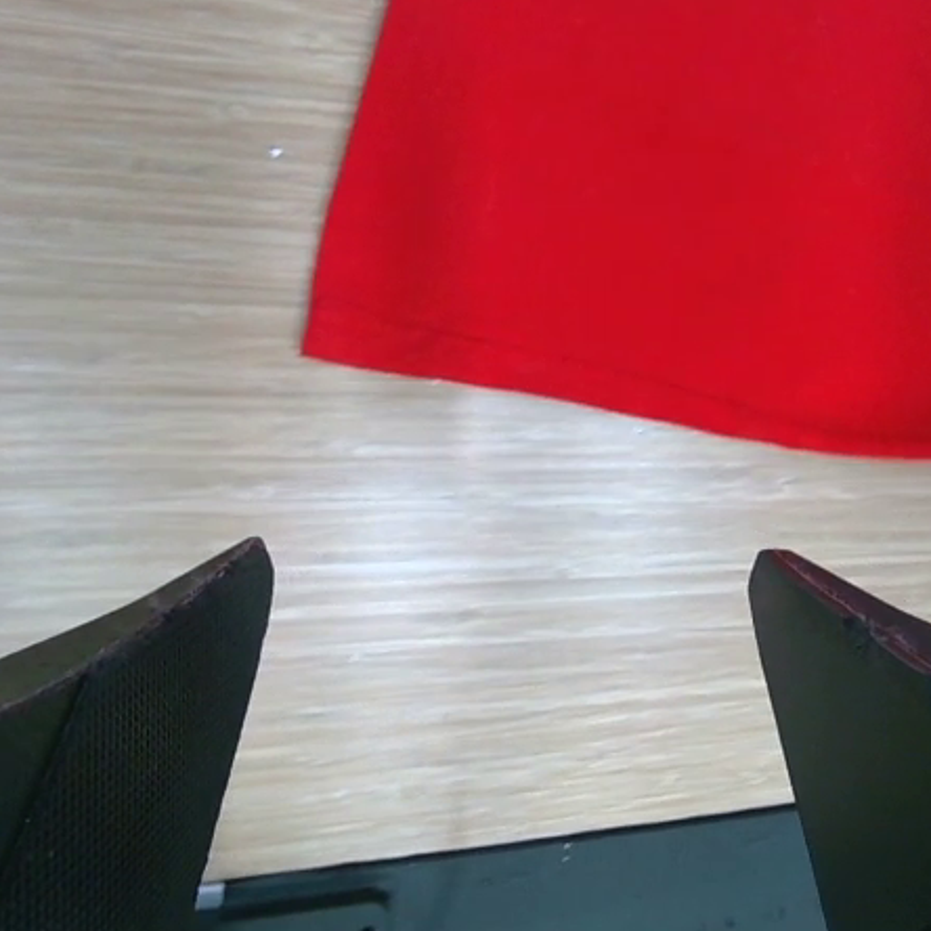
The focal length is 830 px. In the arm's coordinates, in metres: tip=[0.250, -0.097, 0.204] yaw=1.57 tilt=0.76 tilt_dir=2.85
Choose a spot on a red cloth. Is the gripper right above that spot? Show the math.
Red cloth: pixel (854, 200)
Going straight down, the gripper lands at: (394, 430)
Error right in the image: about 0.206 m
Error up in the image: about 0.099 m
Image right, in the arm's axes = (cos(yaw), sin(yaw)) = (cos(1.57), sin(1.57)) = (0.001, 1.000)
Image up, in the arm's axes = (-sin(yaw), cos(yaw)) = (-1.000, 0.001)
Move = error right * image right + error up * image up = 0.206 * (0.001, 1.000) + 0.099 * (-1.000, 0.001) = (-0.099, 0.206) m
New position = tip + move = (0.250, -0.097) + (-0.099, 0.206) = (0.151, 0.109) m
Distance to move = sqrt((-0.099)^2 + 0.206^2) = 0.229 m
Lined up (within 0.02 m)? 0.229 >= 0.02, so no
